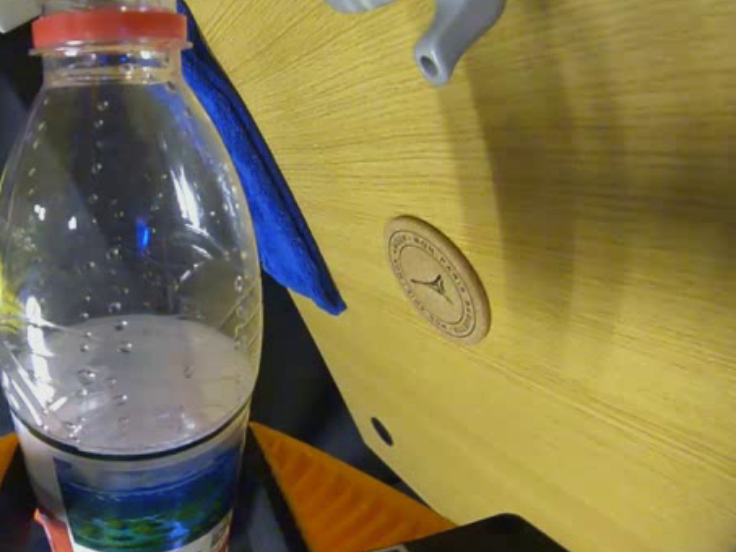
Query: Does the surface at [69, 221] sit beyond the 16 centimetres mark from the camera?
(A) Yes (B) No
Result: (B) No
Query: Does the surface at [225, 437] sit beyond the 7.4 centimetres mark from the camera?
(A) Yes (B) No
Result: (A) Yes
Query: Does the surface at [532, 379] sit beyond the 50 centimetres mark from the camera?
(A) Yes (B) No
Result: (B) No
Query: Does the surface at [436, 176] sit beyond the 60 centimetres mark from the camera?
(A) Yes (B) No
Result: (B) No
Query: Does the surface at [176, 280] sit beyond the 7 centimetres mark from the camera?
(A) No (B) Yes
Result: (B) Yes
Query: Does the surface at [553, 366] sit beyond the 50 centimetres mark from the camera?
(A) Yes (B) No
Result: (B) No
